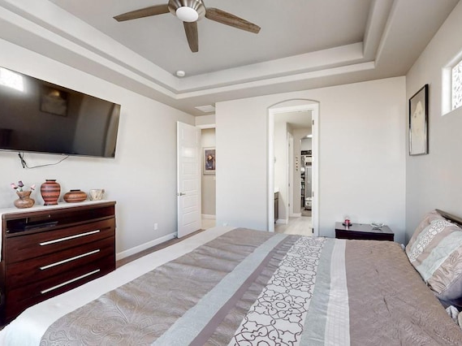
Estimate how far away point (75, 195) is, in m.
2.758
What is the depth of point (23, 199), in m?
2.305
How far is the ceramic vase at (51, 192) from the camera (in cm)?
251.2
